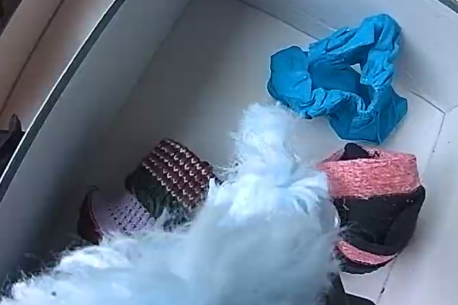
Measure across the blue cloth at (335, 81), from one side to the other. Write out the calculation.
Real size ≈ 6.2 cm
Edge pixels: (331, 33), (340, 137)
Size in the image = √((340 - 331)² + (137 - 33)²) = 104 px
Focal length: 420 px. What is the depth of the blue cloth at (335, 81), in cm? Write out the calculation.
Distance = focal length × real size / size in the image = 420 × 6.2 / 104 = 25.0 cm
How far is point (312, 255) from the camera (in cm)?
9.3
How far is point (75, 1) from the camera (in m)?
0.82
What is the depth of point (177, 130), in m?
0.25
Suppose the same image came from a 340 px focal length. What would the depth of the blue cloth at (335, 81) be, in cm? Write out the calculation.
Distance = focal length × real size / size in the image = 340 × 6.2 / 104 = 20.3 cm
